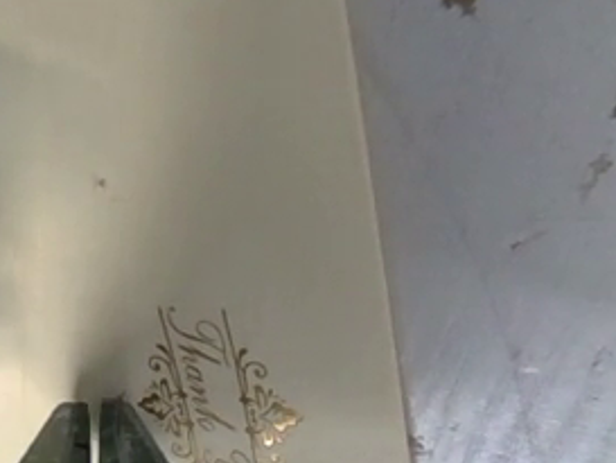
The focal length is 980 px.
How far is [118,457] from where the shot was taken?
0.363ft

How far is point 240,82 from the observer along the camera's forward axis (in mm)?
118

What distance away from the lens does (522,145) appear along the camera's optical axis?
0.113 meters

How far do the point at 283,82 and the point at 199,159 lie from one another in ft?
0.050

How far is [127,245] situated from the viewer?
0.437 ft

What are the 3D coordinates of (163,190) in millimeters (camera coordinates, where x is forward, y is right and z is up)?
(128, -19, 5)

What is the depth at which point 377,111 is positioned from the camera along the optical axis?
11.6 centimetres

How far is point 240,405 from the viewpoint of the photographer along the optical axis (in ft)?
0.465

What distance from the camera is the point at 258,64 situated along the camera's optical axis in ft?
0.382

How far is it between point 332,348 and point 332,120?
3.2cm

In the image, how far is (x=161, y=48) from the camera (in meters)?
0.118

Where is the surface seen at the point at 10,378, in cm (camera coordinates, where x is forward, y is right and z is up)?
(15.3, -4.9, -2.4)

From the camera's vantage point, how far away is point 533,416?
0.424ft

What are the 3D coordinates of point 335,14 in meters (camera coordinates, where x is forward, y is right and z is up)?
(0.112, 0.002, 0.024)

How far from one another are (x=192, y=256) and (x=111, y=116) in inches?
0.85

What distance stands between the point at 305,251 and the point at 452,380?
25 mm
